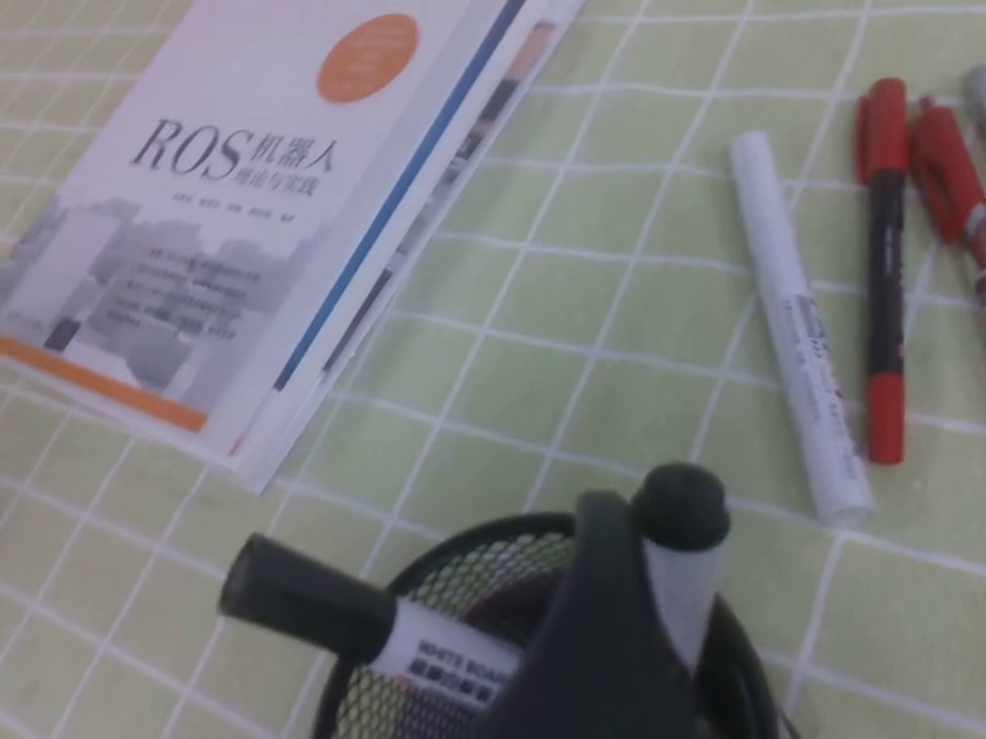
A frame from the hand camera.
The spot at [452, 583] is 0.090 m above the work surface.
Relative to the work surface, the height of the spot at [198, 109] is 0.036 m.
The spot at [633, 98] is 0.000 m above the work surface.
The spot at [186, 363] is 0.034 m above the work surface.
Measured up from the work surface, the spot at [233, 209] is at 0.035 m.
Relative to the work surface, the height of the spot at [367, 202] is 0.028 m.
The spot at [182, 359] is 0.034 m above the work surface.
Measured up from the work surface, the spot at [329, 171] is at 0.034 m.
